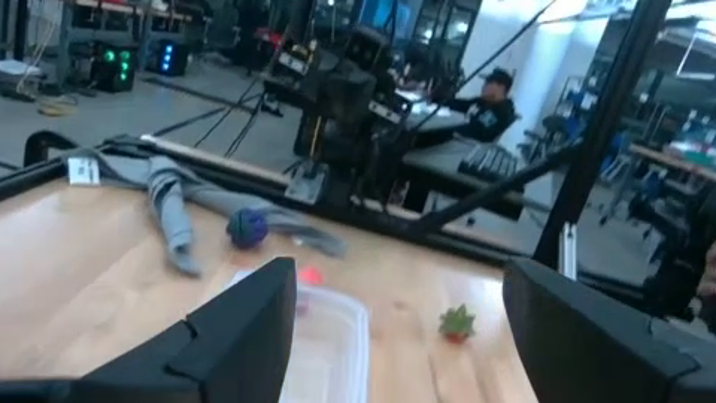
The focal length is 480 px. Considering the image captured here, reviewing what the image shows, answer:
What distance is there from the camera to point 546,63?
4023mm

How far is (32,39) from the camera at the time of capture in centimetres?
387.0

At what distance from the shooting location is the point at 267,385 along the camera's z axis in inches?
3.28

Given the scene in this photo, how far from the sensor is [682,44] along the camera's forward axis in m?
4.340

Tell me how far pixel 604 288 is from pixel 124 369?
0.850m

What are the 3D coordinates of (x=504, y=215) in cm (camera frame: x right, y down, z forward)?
(33.6, 3.2, 110.3)

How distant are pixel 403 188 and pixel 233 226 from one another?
0.655m

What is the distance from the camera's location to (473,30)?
3979mm

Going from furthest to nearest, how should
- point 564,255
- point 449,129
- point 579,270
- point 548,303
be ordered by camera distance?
point 449,129, point 579,270, point 564,255, point 548,303

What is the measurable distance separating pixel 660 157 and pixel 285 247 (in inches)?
164.10

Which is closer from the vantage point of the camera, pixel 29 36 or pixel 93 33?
pixel 29 36

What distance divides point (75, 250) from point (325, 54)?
351 mm

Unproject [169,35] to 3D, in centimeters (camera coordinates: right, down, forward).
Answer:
(-184.4, -162.6, 469.5)

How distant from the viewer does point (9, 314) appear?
369mm

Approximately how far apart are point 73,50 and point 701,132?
565.4cm

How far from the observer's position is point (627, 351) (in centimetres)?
6.6

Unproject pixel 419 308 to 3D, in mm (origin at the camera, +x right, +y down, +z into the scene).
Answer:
(74, 127, 574)

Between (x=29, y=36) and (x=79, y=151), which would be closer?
(x=79, y=151)

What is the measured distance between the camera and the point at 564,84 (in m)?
3.997

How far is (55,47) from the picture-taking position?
3.903 m

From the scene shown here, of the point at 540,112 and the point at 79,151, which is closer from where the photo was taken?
the point at 79,151

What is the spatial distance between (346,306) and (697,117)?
16.764ft

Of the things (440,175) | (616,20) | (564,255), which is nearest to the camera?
(564,255)
